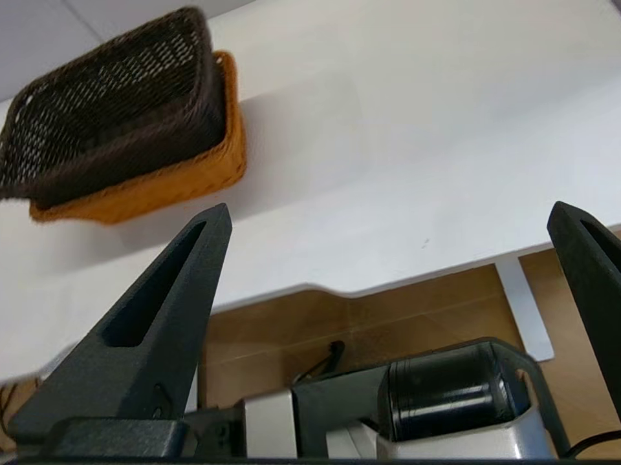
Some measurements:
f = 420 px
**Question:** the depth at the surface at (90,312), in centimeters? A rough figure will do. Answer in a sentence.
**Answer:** From the viewpoint of this photo, the surface at (90,312) is 58 cm away.

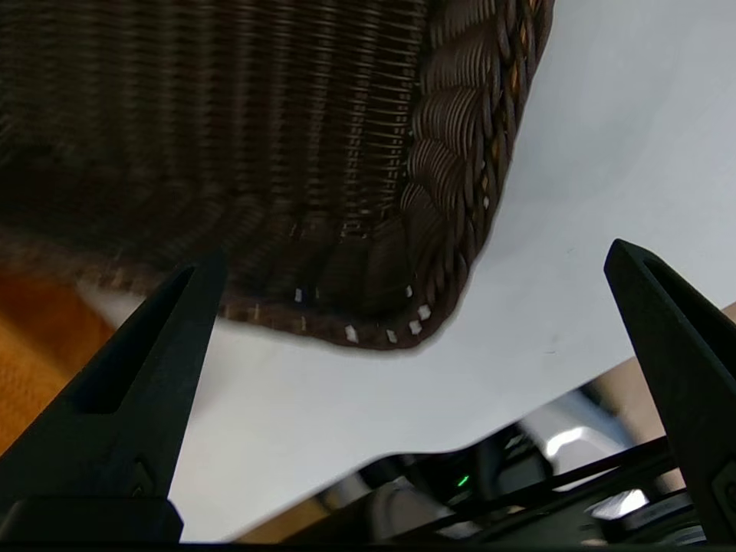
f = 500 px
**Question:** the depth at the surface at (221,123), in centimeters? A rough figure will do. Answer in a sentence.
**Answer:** From the viewpoint of this photo, the surface at (221,123) is 27 cm away.

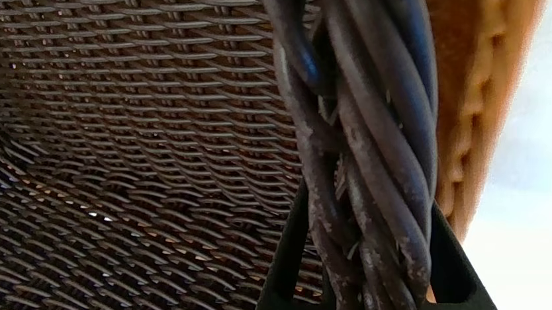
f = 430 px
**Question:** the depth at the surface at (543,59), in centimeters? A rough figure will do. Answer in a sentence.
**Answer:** From the viewpoint of this photo, the surface at (543,59) is 25 cm away.

